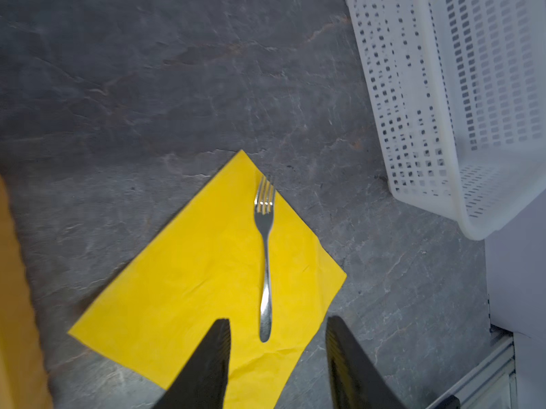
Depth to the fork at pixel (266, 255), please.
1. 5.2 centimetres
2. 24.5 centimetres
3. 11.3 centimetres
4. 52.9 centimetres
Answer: 2. 24.5 centimetres
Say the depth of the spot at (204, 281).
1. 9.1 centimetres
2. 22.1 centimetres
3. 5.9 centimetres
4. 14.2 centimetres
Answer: 2. 22.1 centimetres
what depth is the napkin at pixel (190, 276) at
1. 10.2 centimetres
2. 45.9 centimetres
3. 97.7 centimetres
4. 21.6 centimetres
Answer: 4. 21.6 centimetres
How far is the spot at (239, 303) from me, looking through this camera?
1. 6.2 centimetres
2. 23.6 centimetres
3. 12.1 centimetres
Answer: 2. 23.6 centimetres
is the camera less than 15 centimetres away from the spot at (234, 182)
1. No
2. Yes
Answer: 1. No
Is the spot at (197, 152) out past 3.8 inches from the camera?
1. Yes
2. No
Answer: 1. Yes
